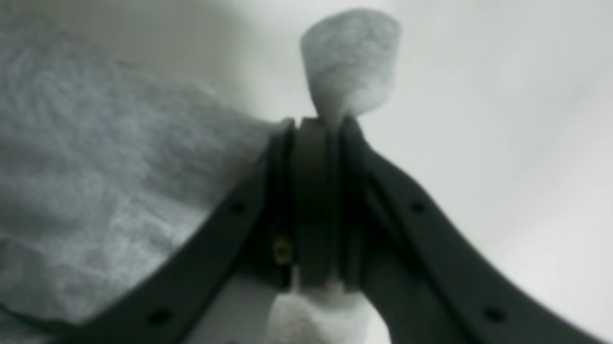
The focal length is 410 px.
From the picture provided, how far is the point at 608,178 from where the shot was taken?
297 millimetres

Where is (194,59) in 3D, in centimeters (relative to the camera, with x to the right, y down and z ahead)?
(-7.7, -7.8, 29.1)

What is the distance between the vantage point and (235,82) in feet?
0.953

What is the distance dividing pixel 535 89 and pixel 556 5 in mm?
74

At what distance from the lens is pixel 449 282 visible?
0.207ft

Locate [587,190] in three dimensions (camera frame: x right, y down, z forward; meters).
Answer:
(0.211, 0.014, 0.296)

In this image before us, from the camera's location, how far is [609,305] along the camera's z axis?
28.5 centimetres

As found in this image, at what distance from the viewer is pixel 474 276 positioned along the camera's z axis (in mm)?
64

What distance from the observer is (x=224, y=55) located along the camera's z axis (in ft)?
0.959

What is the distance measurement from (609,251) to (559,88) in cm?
12.8

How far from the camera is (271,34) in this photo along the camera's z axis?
11.65 inches

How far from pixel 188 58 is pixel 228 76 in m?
0.030

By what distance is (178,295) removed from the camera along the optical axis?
2.50 inches

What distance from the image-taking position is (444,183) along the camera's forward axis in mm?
295

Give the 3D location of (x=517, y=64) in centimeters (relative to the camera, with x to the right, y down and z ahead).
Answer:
(16.3, -8.3, 30.9)
